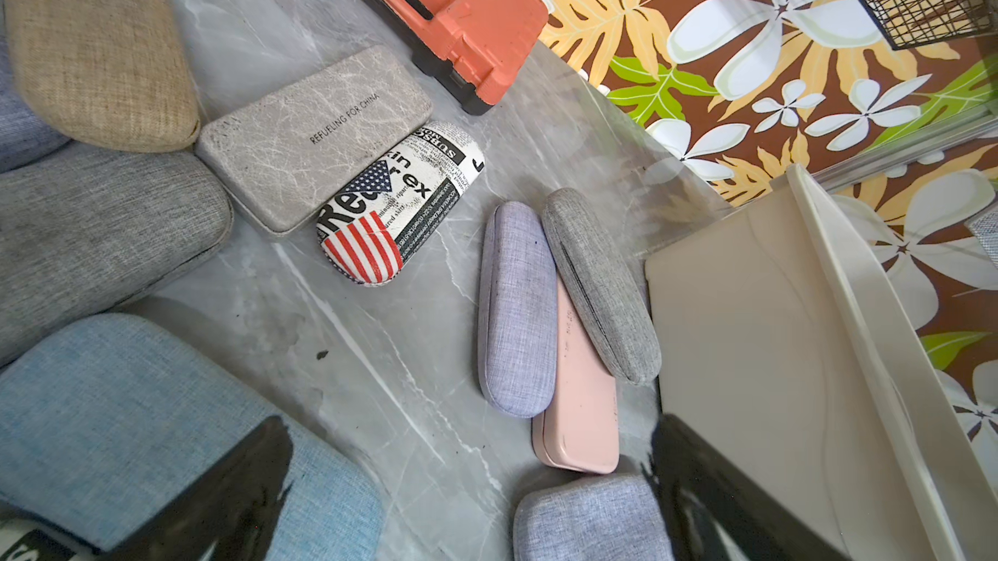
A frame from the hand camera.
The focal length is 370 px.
Operator: How far should the end effector advance along its axis to be level with the smooth case @ column 517, row 279? Answer in a sentence.
Robot: Moving straight along its axis, the tool tip reaches the level of the smooth case @ column 517, row 279 after 17.1 centimeters.
Operator: Should the hand be moved left or right to match up with the smooth case @ column 517, row 279? Answer in a sentence.
Robot: In this image, the smooth case @ column 517, row 279 sits on the gripper's right.
